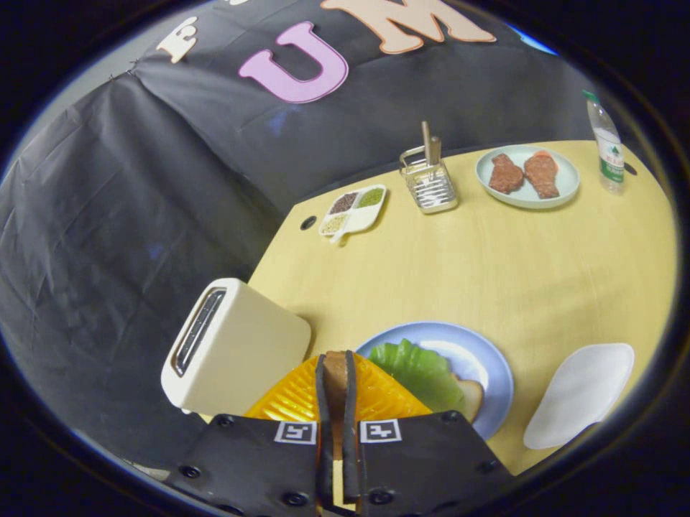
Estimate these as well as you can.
[INFO] nearest pick (the blue plate seen at column 487, row 359, the metal utensil holder seen at column 430, row 182): The blue plate
[INFO] the yellow table seen at column 520, row 280 camera depth: 0.238 metres
[INFO] 3D distance between the metal utensil holder seen at column 430, row 182 and the blue plate seen at column 487, row 359: 0.311 metres
[INFO] depth order the surface at column 412, row 439 vs the cream toaster seen at column 236, row 352 - farther: The cream toaster seen at column 236, row 352
[INFO] the surface at column 425, row 207 or the surface at column 236, row 411 farther away: The surface at column 425, row 207
